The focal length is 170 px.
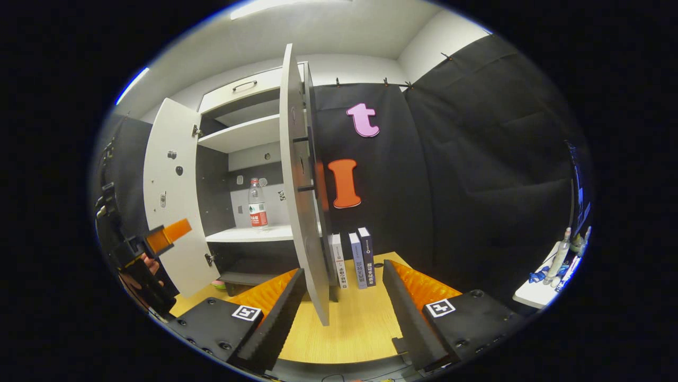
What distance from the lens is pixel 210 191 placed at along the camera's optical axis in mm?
616

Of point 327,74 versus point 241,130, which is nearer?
point 241,130

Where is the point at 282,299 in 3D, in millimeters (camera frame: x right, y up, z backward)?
(-39, -79, -88)

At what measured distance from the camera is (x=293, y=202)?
0.270 metres

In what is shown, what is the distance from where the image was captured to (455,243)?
0.833 meters

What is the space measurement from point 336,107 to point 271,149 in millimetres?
544

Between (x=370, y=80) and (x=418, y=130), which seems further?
(x=370, y=80)

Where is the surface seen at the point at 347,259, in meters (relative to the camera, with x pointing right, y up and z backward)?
(0.050, -0.466, -1.003)

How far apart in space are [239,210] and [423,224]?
1.125 m

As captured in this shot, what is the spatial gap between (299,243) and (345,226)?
0.748 meters

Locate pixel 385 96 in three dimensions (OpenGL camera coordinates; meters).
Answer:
(0.337, 0.813, -1.016)

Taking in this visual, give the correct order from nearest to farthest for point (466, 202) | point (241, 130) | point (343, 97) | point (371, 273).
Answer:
1. point (241, 130)
2. point (371, 273)
3. point (466, 202)
4. point (343, 97)

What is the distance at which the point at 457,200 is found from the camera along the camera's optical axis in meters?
0.821

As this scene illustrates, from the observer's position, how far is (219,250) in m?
0.593

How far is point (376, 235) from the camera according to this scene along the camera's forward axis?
1013 mm

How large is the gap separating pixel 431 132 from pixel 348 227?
0.869 metres

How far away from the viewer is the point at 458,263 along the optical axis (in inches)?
31.21

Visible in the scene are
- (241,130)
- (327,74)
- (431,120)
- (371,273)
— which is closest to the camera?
(241,130)

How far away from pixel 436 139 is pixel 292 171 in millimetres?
989

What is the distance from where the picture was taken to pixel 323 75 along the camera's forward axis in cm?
138.7

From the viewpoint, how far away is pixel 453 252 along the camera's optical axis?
33.19 inches

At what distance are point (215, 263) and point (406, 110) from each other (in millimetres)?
1515
